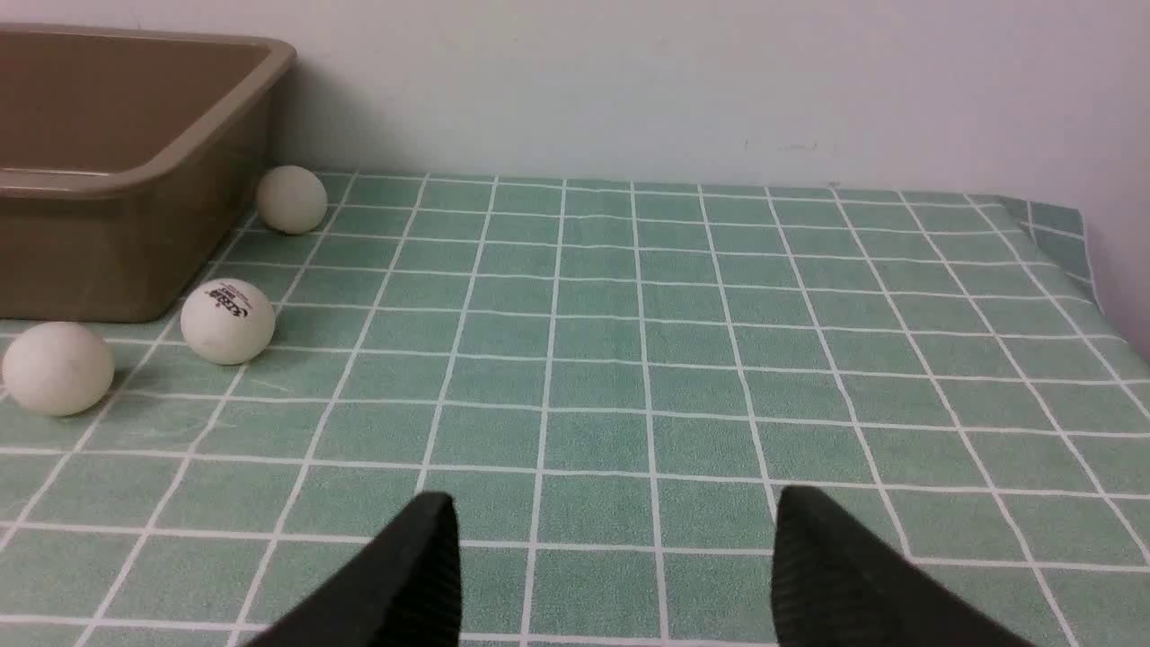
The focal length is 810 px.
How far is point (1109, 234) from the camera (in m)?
0.611
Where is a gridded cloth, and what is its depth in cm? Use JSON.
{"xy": [593, 353], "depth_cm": 41.0}
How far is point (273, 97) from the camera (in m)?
0.547
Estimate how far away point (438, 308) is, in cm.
43.6
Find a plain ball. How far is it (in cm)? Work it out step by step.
Position in the image: (57, 369)
Opposite edges: (57, 322), (57, 415)
Apparent span = 415 − 322 = 93 px
Actual span ≈ 4.0 cm
Depth = focal length × actual span / apparent span = 810 × 4.0 / 93 = 34.8 cm
